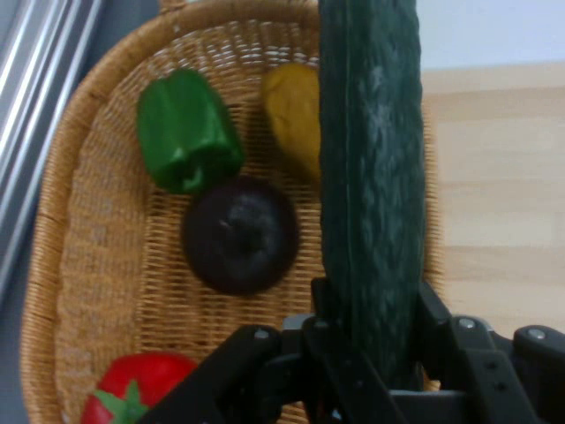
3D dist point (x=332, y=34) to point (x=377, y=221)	0.056 meters.
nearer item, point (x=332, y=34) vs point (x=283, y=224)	Point (x=332, y=34).
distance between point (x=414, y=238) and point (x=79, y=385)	0.292 meters.
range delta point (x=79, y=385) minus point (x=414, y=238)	0.207 meters.
